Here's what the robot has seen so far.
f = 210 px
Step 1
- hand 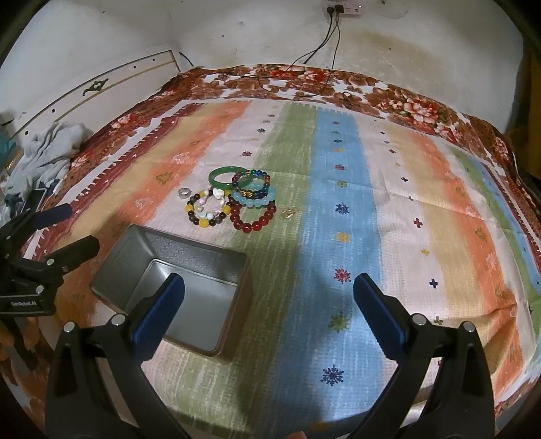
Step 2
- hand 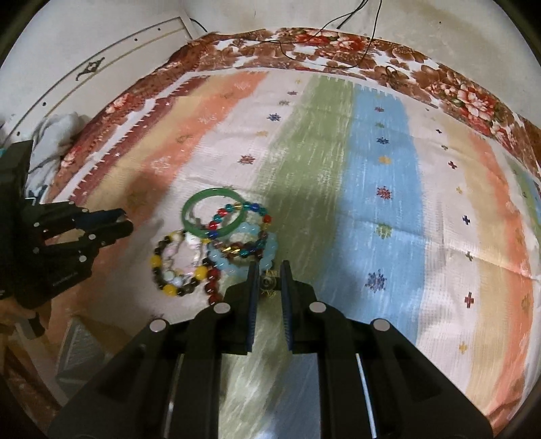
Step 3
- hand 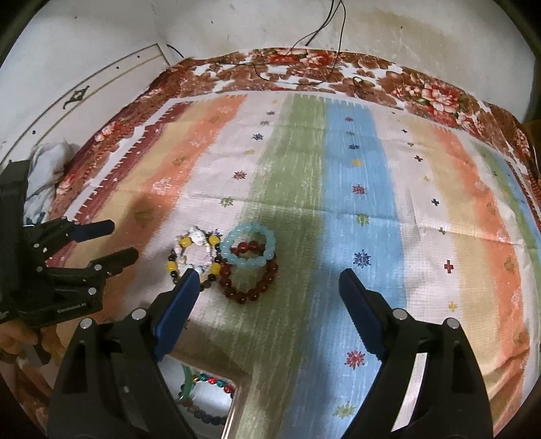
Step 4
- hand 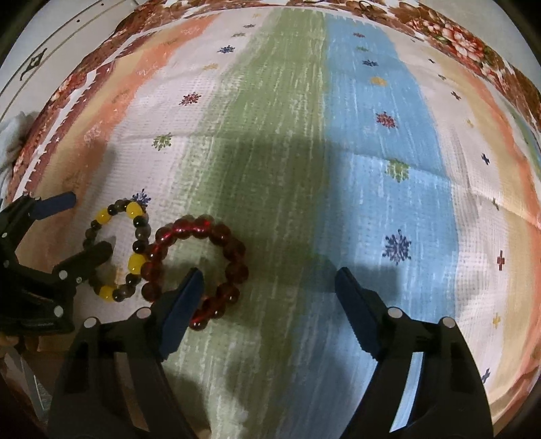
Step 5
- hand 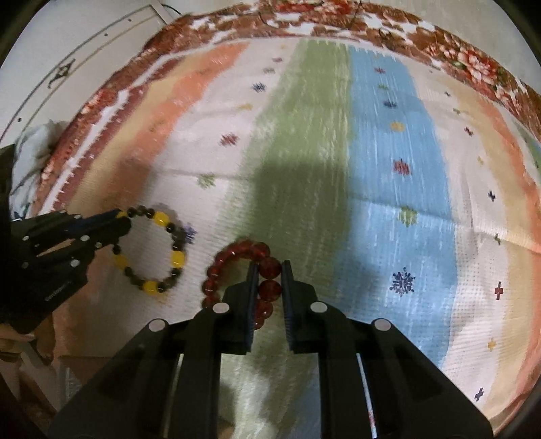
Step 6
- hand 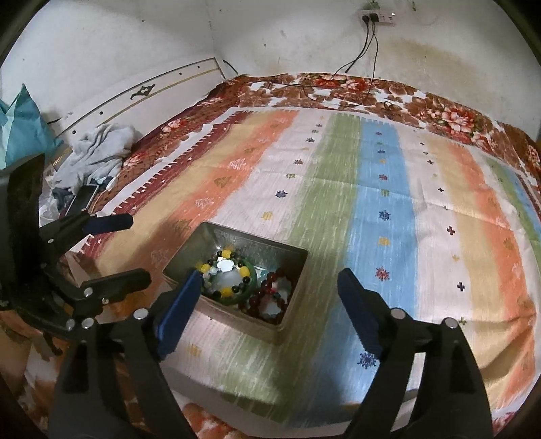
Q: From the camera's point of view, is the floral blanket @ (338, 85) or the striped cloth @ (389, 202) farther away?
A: The floral blanket.
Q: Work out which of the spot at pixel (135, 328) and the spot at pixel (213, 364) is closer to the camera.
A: The spot at pixel (135, 328).
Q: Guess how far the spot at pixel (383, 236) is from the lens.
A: ~28.7 cm.
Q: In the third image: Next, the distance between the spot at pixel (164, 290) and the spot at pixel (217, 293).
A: ~6.9 cm.
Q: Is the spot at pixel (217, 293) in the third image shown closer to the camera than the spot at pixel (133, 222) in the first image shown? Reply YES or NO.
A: YES.
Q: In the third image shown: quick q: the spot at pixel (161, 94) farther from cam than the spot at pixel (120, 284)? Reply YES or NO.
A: YES.
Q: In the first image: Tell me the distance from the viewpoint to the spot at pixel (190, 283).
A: ~21.9 cm.
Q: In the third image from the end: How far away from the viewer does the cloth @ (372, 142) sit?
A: ~14.3 cm.
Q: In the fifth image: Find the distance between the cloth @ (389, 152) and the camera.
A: ~18.6 cm.
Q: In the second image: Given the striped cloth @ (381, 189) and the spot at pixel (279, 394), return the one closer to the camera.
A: The spot at pixel (279, 394).
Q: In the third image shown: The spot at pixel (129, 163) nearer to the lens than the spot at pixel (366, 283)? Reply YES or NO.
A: NO.
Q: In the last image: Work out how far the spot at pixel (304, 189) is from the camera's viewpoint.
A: ~38.2 cm.
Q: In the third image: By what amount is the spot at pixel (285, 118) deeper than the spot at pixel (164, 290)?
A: ~21.5 cm.
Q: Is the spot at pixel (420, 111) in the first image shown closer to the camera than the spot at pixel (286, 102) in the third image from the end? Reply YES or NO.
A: NO.
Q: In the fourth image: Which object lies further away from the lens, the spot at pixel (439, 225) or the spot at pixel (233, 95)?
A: The spot at pixel (233, 95).
